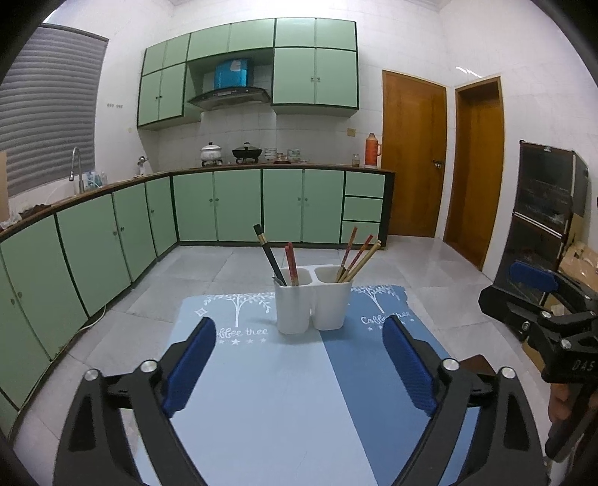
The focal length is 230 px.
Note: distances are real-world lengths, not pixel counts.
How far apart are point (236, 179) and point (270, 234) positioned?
612 mm

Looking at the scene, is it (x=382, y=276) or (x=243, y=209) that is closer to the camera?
(x=382, y=276)

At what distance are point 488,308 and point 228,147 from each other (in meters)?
2.68

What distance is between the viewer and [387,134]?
7.220 ft

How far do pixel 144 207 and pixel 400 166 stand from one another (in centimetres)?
266.3

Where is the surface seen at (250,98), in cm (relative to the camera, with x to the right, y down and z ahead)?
(-47.7, -155.7, 187.3)

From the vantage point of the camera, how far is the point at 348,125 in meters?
2.19

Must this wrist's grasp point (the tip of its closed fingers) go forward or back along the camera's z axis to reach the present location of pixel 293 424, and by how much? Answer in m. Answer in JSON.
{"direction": "forward", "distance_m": 0.139}

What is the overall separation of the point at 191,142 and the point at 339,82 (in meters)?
1.77

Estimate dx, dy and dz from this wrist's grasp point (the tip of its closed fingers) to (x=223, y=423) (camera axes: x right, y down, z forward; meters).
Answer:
(-0.112, 0.218, 0.129)

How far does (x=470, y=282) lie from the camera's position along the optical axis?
5.276 ft

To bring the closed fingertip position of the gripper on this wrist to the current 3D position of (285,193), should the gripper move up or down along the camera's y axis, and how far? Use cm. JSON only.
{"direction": "up", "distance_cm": 58.0}

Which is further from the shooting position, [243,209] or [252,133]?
[252,133]

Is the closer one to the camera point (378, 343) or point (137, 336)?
point (378, 343)

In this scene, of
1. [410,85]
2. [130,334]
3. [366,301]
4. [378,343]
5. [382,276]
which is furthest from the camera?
[410,85]

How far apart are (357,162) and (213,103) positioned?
1594 mm

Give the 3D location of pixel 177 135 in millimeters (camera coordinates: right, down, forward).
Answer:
(-1468, -1442, 2219)

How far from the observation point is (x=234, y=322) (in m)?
0.48

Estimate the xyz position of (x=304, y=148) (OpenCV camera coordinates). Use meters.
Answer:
(0.059, -1.147, 2.307)

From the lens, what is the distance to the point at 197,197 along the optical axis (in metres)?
2.02

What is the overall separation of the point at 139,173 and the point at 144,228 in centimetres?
95.3

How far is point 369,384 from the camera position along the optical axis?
1.105 ft

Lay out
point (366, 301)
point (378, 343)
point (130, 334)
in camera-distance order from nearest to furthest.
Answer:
point (378, 343) → point (366, 301) → point (130, 334)

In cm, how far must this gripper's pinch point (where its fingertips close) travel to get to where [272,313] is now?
40.2

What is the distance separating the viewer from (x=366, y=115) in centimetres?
212.6

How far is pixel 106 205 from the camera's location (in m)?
1.09

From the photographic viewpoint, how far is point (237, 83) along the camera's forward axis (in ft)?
5.79
